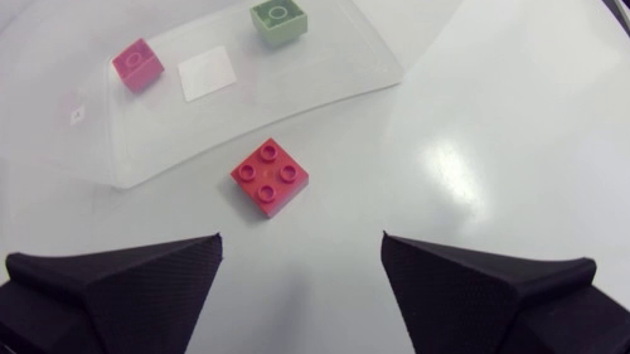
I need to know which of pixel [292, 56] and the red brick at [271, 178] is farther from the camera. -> pixel [292, 56]
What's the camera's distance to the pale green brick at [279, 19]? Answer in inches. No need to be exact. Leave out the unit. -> 7
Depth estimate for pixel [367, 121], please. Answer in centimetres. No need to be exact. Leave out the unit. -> 19
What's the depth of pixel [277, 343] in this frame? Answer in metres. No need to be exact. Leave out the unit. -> 0.15
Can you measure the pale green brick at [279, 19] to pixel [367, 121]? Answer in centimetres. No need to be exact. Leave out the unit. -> 10
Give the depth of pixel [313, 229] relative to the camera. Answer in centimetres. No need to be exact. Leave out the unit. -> 17
